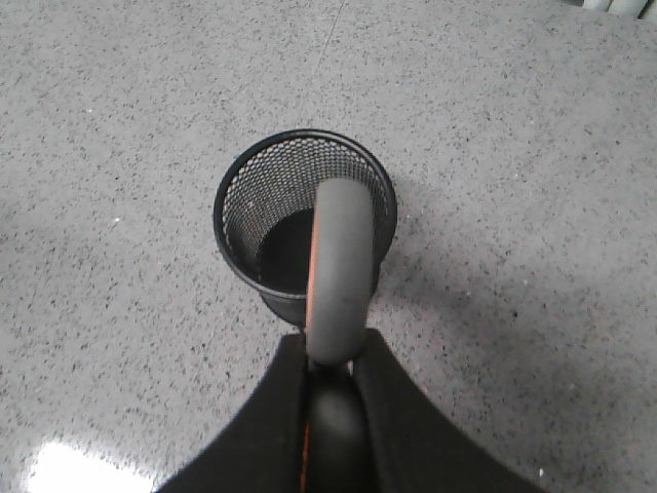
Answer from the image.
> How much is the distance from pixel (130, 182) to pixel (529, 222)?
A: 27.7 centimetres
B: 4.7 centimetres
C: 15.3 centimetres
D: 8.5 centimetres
A: 27.7 centimetres
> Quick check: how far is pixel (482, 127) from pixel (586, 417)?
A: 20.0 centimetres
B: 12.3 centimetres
A: 20.0 centimetres
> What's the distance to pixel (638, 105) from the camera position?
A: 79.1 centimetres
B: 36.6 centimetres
B: 36.6 centimetres
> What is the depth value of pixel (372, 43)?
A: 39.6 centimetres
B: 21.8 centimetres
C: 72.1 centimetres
A: 39.6 centimetres
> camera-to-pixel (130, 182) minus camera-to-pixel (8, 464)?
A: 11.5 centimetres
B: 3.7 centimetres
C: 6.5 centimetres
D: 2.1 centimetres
C: 6.5 centimetres
